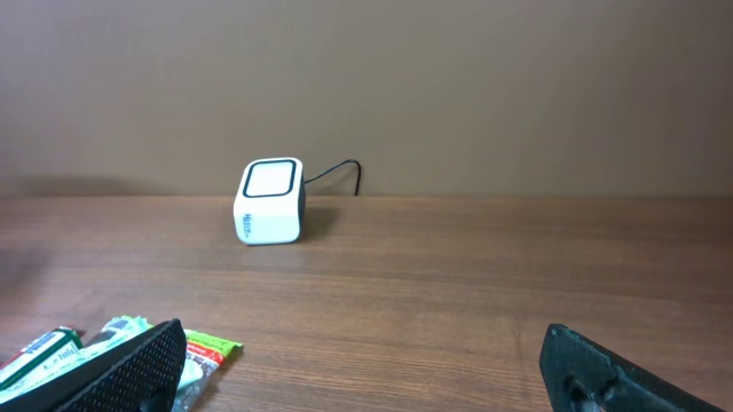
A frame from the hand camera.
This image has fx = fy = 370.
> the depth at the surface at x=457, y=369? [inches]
approx. 12.1 inches
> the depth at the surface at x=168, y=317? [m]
approx. 0.391 metres
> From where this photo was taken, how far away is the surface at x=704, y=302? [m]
approx. 0.353 metres
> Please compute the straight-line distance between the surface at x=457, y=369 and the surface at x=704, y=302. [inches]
approx. 10.1 inches
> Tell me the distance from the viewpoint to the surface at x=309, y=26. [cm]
approx. 54.6 centimetres
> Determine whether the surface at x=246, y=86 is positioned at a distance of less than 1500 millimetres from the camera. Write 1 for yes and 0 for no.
1
